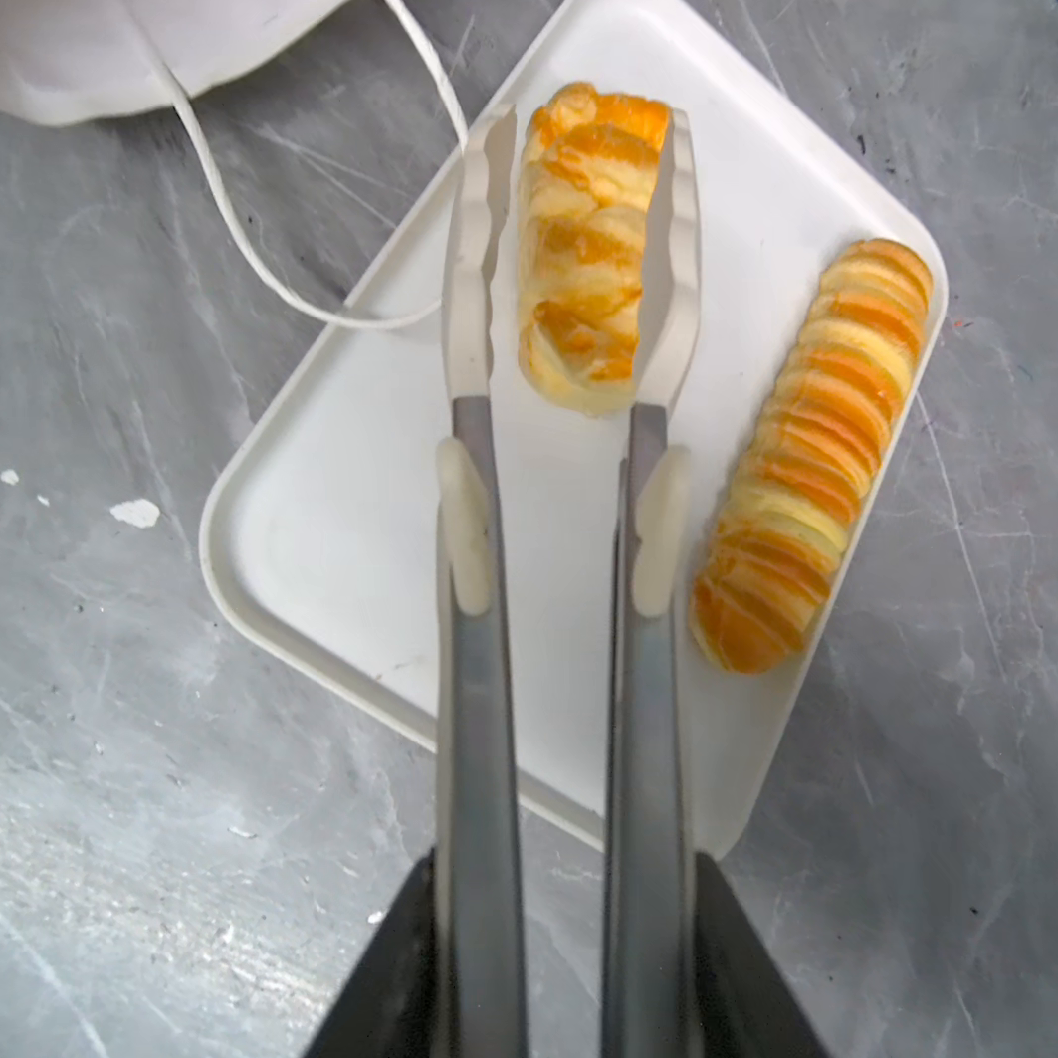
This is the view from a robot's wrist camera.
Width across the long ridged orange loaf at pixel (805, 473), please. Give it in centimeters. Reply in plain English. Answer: 5.1 centimeters, roughly.
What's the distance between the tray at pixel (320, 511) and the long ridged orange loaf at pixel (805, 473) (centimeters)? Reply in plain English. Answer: Roughly 18.3 centimeters in a straight line.
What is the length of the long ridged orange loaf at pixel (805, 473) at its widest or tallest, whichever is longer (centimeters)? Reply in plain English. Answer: Best guess, 19.7 centimeters.
